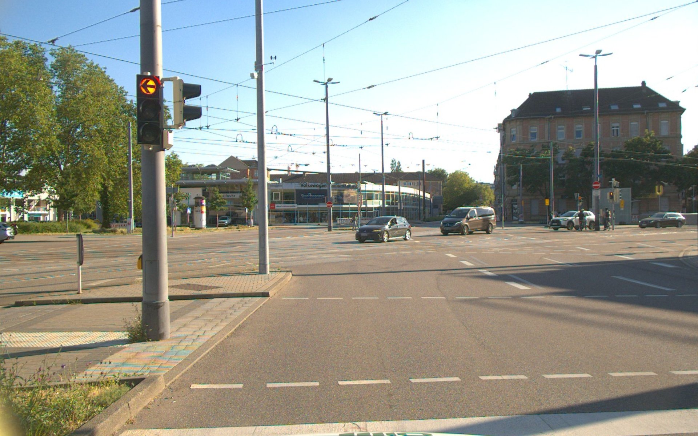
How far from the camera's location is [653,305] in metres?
10.8

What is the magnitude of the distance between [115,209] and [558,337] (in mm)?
77893

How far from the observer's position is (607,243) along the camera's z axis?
3026 centimetres

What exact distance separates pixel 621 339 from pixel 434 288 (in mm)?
5827

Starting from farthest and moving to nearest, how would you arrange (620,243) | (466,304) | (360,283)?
(620,243) → (360,283) → (466,304)

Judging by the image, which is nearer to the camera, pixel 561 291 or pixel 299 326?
pixel 299 326

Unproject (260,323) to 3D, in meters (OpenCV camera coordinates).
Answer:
(-1.38, 1.53, 8.61)

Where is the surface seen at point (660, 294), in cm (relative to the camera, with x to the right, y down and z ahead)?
(647, 161, 1244)

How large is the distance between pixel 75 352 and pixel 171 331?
116 centimetres

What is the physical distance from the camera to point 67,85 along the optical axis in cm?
6718

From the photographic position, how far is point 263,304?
10372 millimetres

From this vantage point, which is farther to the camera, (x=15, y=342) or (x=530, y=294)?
(x=530, y=294)

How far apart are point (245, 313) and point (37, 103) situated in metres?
54.9

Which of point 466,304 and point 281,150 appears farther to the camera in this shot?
point 281,150

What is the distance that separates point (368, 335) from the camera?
7.86 meters

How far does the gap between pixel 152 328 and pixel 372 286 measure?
22.8 feet

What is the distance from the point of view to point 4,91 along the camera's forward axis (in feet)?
175

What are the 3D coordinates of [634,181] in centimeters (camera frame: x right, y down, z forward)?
(3767, -428, 7905)

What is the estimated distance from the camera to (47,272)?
57.6 ft

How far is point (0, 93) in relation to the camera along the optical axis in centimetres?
6271

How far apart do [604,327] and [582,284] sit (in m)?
5.85

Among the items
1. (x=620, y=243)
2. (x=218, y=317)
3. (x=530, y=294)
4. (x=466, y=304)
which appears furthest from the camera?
(x=620, y=243)

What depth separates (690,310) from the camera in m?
10.2
